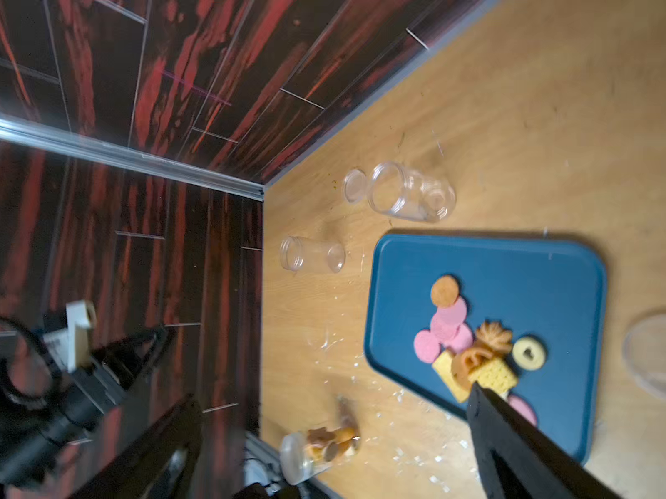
**Could you estimate how far the point at (193, 275) is from the camera?**
0.842 m

**distance from the point at (112, 301) to the point at (187, 385)?**
0.288 m

**camera to the point at (187, 385) distance pls**
0.781 m

**What depth would a depth sensor at the camera report for the point at (92, 380)?**
0.339 m

**The point at (273, 302) — depth?**
0.809 m

**Camera distance of the point at (107, 458)?**
0.657 m

**From the camera, how far is the point at (222, 303)?**
0.879 m

